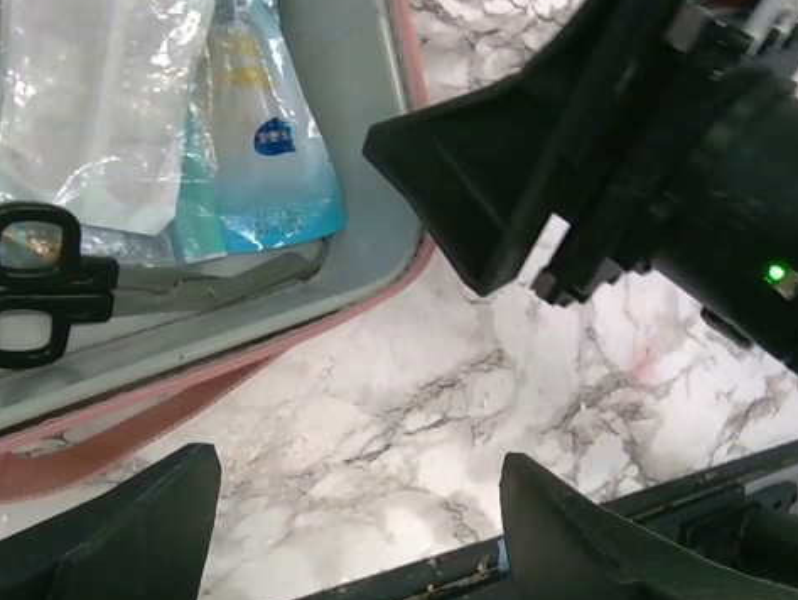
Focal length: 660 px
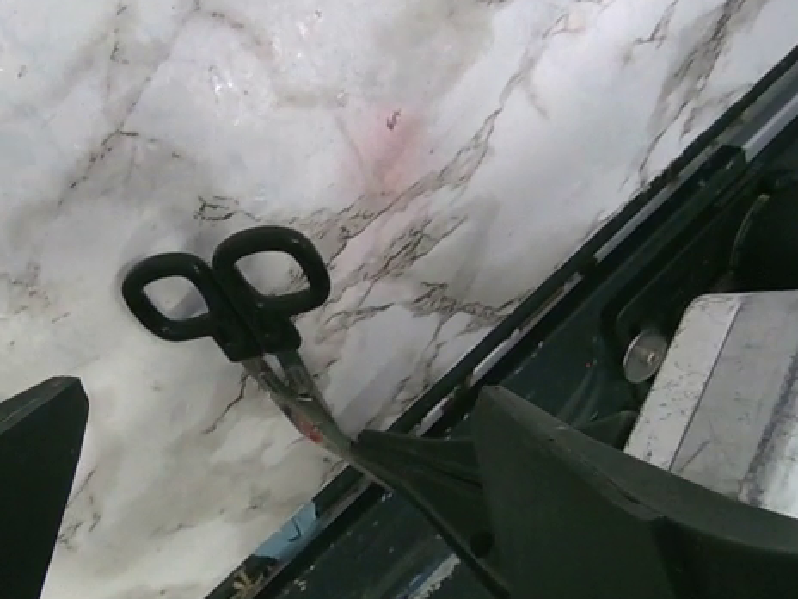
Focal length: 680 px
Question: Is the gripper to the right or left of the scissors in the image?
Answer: Right.

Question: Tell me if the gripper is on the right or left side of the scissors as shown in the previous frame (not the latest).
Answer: Right.

